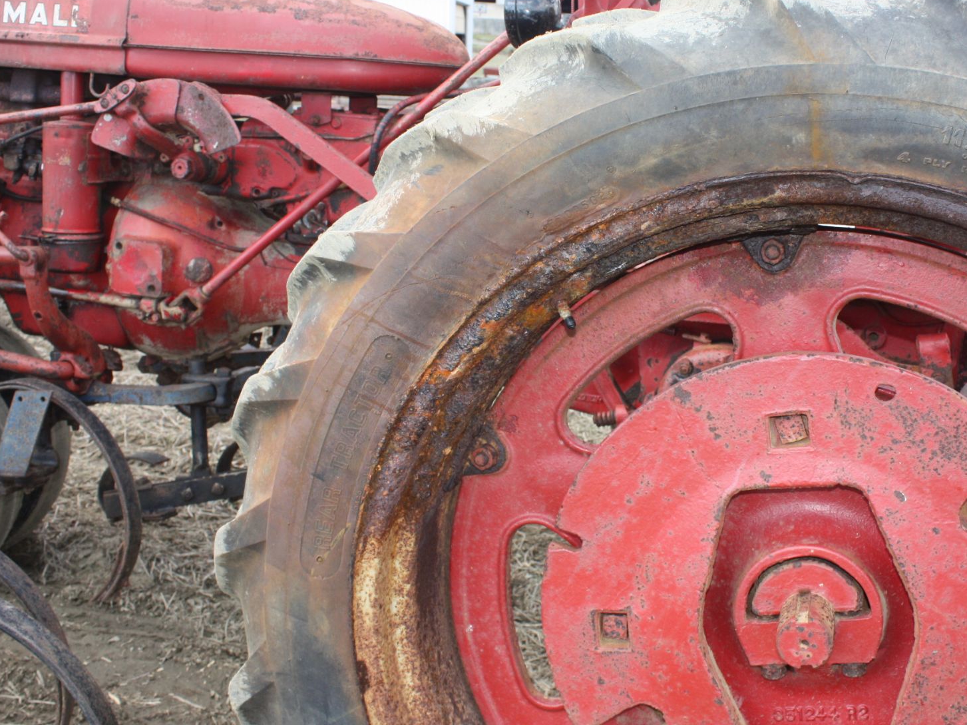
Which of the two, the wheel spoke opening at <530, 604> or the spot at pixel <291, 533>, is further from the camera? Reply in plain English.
The wheel spoke opening at <530, 604>, it's more distant.
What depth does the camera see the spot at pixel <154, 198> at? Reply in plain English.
Close to 116.2cm.
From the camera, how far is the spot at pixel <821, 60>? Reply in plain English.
Maybe 69.7cm.
